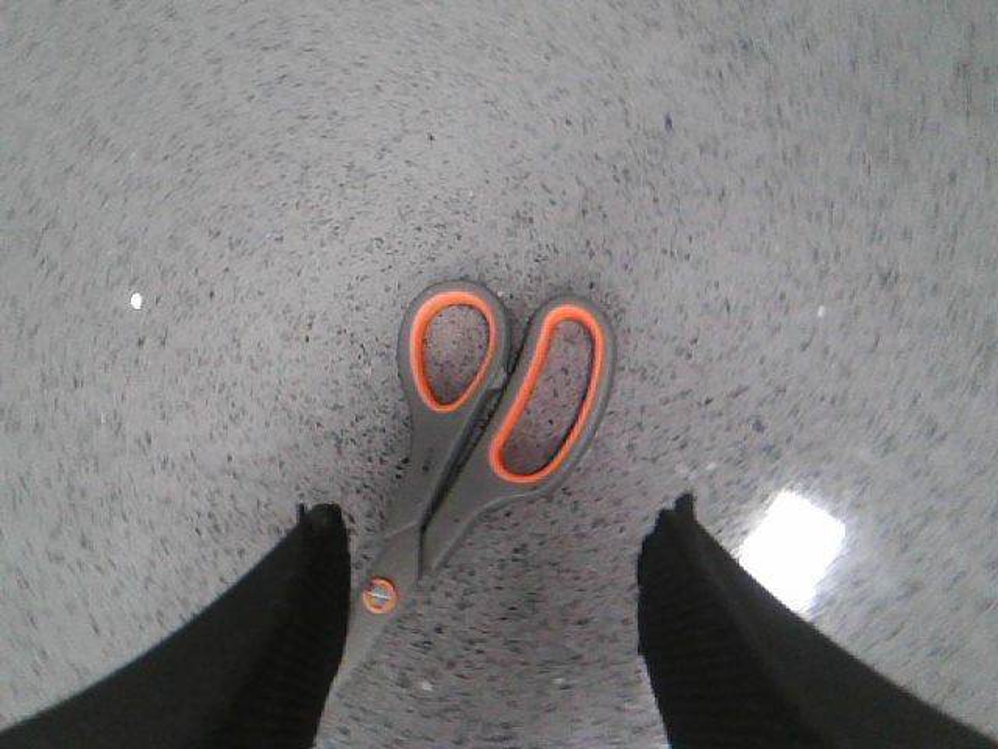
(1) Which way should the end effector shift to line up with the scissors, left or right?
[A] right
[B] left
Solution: B
